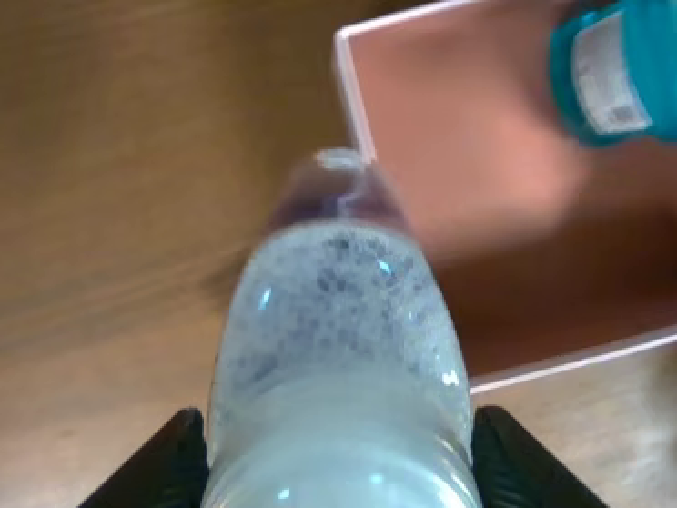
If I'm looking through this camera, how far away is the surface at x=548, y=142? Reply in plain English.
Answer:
The estimated depth of the surface at x=548, y=142 from the camera is 14.8 inches.
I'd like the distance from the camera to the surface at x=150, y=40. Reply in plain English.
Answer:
From the lens, the surface at x=150, y=40 is about 14.5 inches away.
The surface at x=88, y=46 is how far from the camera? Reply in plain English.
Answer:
The distance between the lens and the surface at x=88, y=46 is 14.5 inches.
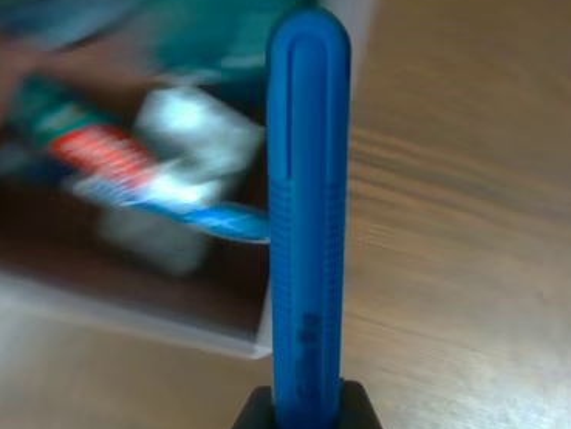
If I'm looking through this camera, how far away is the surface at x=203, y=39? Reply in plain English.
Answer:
The estimated depth of the surface at x=203, y=39 from the camera is 11.0 inches.
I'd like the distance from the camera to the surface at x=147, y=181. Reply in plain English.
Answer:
From the lens, the surface at x=147, y=181 is about 10.1 inches away.
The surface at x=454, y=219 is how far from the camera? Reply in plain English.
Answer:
The distance between the lens and the surface at x=454, y=219 is 10.8 inches.
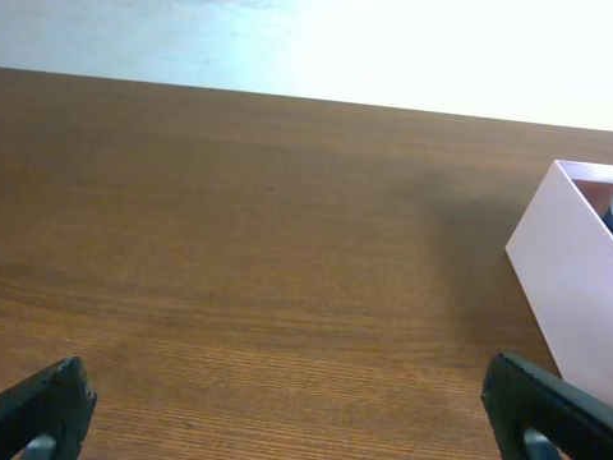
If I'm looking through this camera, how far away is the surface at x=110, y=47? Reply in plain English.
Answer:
The estimated depth of the surface at x=110, y=47 from the camera is 23.3 inches.
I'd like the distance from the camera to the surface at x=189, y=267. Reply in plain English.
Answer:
From the lens, the surface at x=189, y=267 is about 13.0 inches away.
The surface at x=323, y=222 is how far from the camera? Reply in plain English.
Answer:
The distance between the lens and the surface at x=323, y=222 is 15.3 inches.
